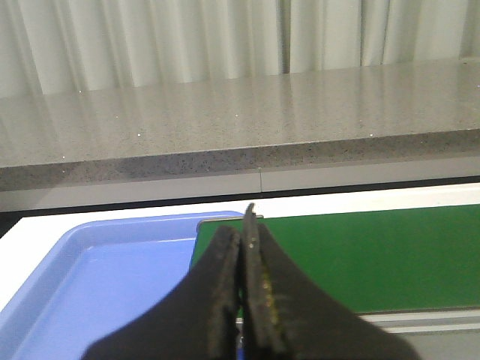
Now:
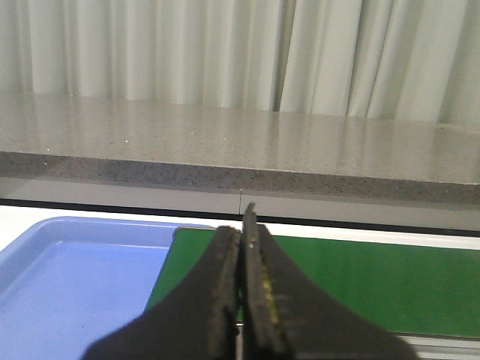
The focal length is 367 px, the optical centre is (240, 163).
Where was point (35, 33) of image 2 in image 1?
[32, 34]
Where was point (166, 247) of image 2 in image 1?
[194, 239]
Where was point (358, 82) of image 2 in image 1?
[370, 28]
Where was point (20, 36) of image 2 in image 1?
[18, 40]
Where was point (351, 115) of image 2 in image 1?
[366, 64]
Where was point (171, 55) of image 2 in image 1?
[170, 33]
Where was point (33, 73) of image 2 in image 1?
[38, 75]
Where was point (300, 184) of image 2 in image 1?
[319, 153]
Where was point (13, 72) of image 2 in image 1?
[20, 77]
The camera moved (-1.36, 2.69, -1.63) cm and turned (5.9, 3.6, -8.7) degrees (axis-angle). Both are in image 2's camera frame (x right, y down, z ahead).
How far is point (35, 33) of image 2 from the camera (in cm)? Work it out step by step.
Same point in image 1: (32, 34)
Lens distortion: small
Without the rotation = (32, 34) rotated by (-5.9, -3.6, 8.7) degrees = (28, 40)
Parallax in x = 28 − 35 = -7 px, too small to triangulate
Depth ≈ 111.1 cm
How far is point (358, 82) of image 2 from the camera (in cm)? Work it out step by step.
Same point in image 1: (370, 28)
Lens distortion: small
Without the rotation = (370, 28) rotated by (-5.9, -3.6, 8.7) degrees = (356, 90)
Parallax in y = 90 − 82 = 8 px, too small to triangulate
Depth ≈ 113.9 cm
